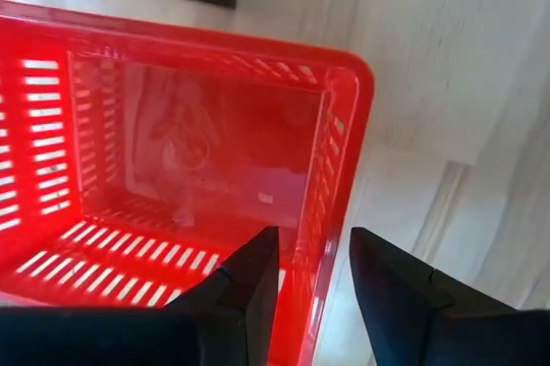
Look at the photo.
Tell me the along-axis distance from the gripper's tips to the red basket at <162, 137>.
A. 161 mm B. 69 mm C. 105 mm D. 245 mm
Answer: B
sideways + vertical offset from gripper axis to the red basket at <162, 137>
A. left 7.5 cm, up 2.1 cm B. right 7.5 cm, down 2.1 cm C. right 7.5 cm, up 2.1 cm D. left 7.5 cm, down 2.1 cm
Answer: A
